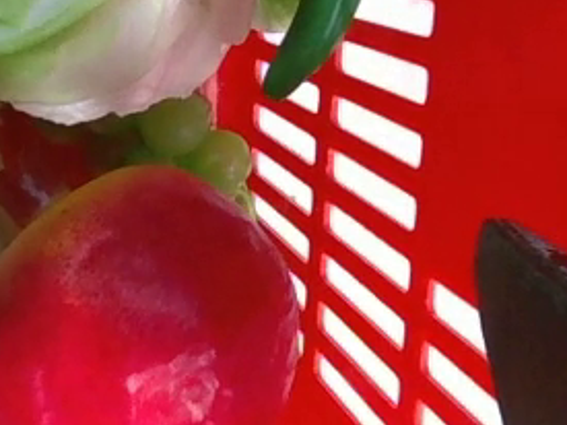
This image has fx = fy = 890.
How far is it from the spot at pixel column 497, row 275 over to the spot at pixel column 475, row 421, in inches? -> 2.7
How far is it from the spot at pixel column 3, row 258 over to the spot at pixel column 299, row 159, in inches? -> 3.6
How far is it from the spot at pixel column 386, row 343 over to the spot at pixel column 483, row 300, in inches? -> 3.1
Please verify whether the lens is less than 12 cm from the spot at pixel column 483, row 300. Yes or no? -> No.
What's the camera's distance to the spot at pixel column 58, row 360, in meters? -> 0.179
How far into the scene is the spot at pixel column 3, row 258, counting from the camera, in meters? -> 0.194
